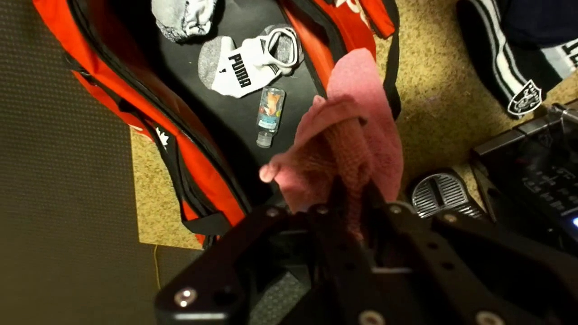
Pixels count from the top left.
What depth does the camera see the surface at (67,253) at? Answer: about 181.2 cm
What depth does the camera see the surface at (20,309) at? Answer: about 201.5 cm
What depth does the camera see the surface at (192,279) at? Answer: about 9.0 cm
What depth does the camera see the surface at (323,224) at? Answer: about 11.6 cm
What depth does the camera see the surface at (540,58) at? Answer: about 48.1 cm
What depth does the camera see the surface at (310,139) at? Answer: about 16.1 cm
